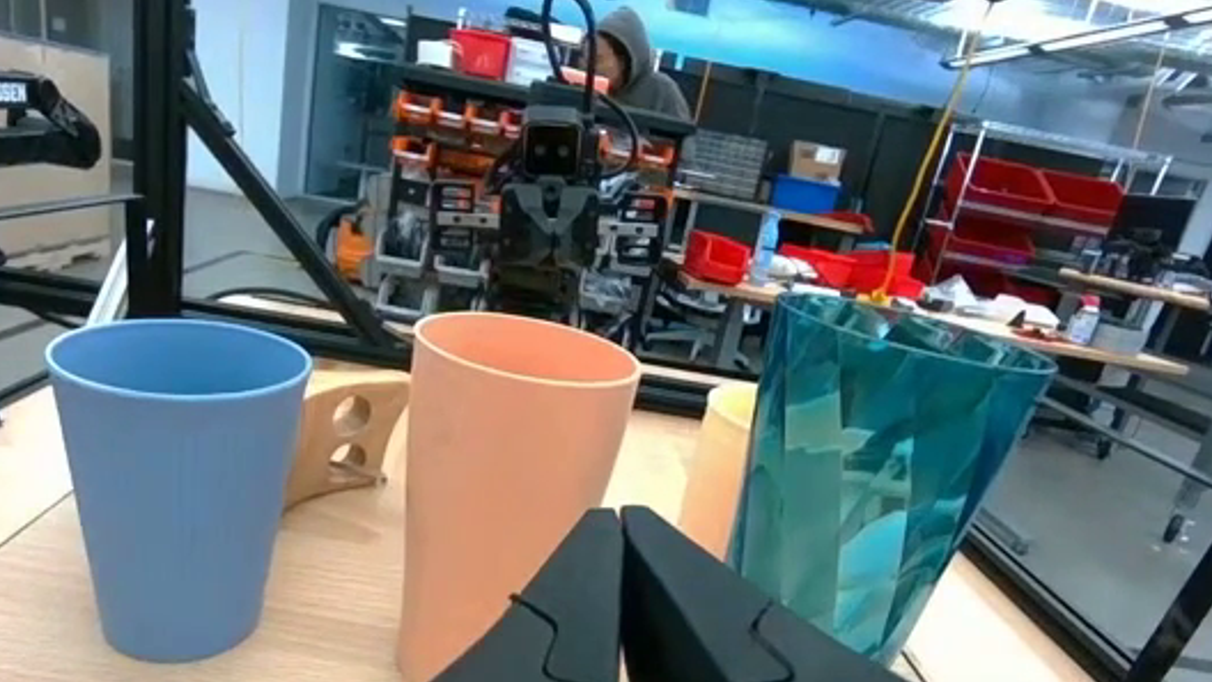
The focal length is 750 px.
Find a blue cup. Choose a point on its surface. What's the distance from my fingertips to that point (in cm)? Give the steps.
Where the fingertips would meet: at (613, 536), depth ≈ 10.9 cm
Blue cup: at (180, 425), depth ≈ 22.1 cm
Ahead = object depth − fingertip depth = 22.1 − 10.9 = 11.2 cm
Right of the fingertips ≈ -11.8 cm
Down from the fingertips ≈ -1.4 cm
Distance = √(ahead² + right² + down²) = √(11.2² + (-11.8)² + (-1.4)²) = 16.3 cm
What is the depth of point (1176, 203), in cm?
352.9
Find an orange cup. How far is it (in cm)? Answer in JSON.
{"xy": [522, 382], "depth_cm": 21.4}
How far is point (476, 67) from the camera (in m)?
2.24
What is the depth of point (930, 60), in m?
4.54
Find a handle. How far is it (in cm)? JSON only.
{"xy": [352, 398], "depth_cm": 38.0}
